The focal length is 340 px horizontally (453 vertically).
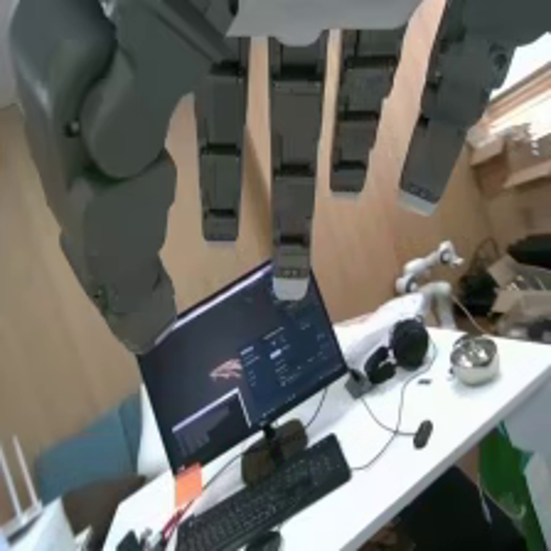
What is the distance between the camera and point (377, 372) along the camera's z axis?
1.03 metres

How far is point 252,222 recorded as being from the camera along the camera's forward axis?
2776mm

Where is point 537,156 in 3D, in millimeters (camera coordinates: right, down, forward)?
(2176, -749, 2814)

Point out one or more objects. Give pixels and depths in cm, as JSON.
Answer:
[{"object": "white desk", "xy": [397, 466], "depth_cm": 72.4}]

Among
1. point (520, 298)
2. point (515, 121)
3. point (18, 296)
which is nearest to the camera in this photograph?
point (520, 298)

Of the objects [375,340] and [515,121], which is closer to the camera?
[375,340]

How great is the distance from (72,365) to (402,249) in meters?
2.74

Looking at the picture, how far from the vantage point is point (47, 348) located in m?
2.42

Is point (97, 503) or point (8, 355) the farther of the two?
point (8, 355)

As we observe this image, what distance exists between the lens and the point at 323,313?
1018 millimetres

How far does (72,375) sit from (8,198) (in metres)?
1.06

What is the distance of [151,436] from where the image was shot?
2008mm

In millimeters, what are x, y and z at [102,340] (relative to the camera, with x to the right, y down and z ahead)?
(-1317, 373, 2495)

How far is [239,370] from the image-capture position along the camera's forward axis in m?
0.99

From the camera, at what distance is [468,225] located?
318.3 centimetres

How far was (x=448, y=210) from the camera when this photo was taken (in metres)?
3.13

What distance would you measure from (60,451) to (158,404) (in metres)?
1.82

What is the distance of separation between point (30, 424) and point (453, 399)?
2.74 m
